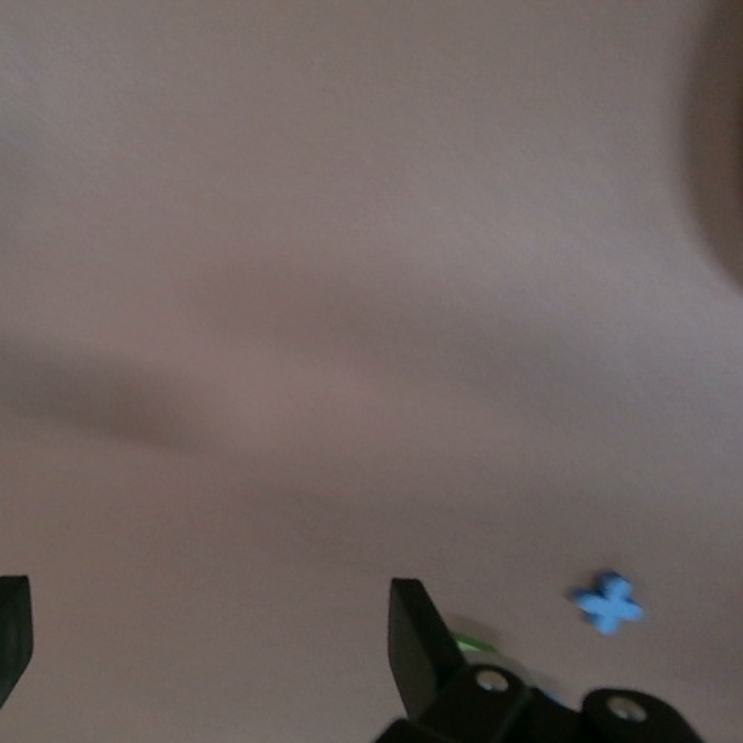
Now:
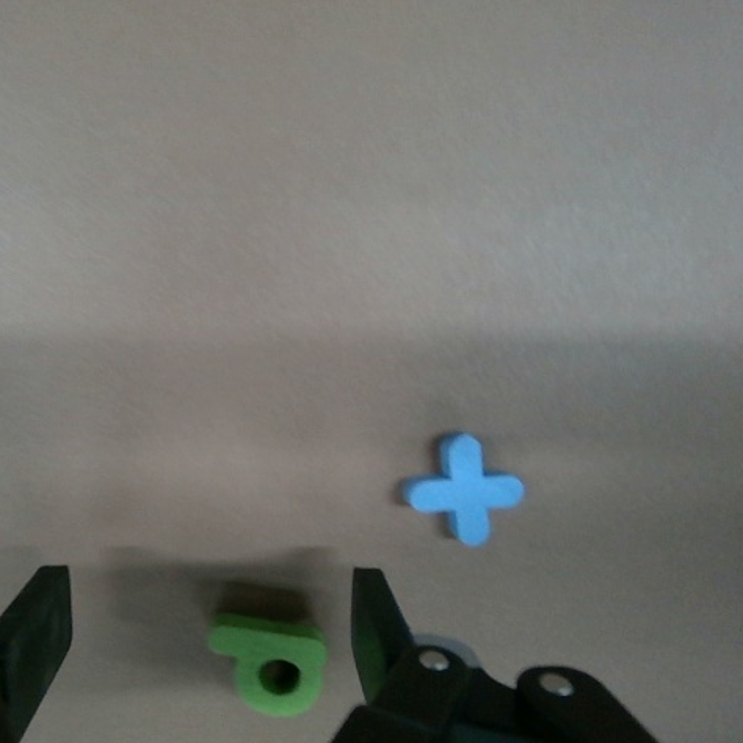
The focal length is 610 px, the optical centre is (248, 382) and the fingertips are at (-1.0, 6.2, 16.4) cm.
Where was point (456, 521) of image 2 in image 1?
[601, 620]
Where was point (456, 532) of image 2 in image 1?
[600, 626]
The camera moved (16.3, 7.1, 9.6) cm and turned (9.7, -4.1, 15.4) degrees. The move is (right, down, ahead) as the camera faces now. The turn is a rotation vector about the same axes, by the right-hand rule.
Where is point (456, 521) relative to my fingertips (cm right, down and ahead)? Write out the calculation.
Same point in image 1: (601, 620)
Lens distortion: small
Without the rotation = (601, 620) rotated by (-9.7, 4.1, -15.4) degrees = (764, 637)
Parallax in x = 764 - 456 = 308 px
Pixels from centre = 764 - 248 = 516 px
Depth = (focal length * move right - pixels from centre * move ahead) / parallax = (610 * 16.3 - 516 * 9.6) / 308 = (9943 - 4953.6) / 308 = 4989.4 / 308 = 16.2 cm
Right of the camera = (x - centre x) * depth / focal length = (456 - 248) * 16.2 / 610 = 5.5 cm
Down from the camera = (y - centre y) * depth / focal length = (521 - 382) * 16.2 / 610 = 3.7 cm
Offset = (right, down, depth) - fingertips = (5.5, 3.7, 16.2) - (-1.0, 6.2, 16.4) = (6.5, -2.5, -0.2) cm
If I closed now, would that point be between the fingertips? no
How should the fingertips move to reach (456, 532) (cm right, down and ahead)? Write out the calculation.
Same point in image 1: (600, 626)
Lens distortion: small
Without the rotation = (600, 626) rotated by (-9.7, 4.1, -15.4) degrees = (765, 644)
Parallax in x = 765 - 456 = 309 px
Pixels from centre = 765 - 248 = 517 px
Depth = (focal length * move right - pixels from centre * move ahead) / parallax = (610 * 16.3 - 517 * 9.6) / 309 = (9943 - 4963.2) / 309 = 4979.8 / 309 = 16.1 cm
Right of the camera = (x - centre x) * depth / focal length = (456 - 248) * 16.1 / 610 = 5.5 cm
Down from the camera = (y - centre y) * depth / focal length = (532 - 382) * 16.1 / 610 = 4.0 cm
Offset = (right, down, depth) - fingertips = (5.5, 4.0, 16.1) - (-1.0, 6.2, 16.4) = (6.5, -2.2, -0.3) cm
If I closed now, would that point be between the fingertips? no
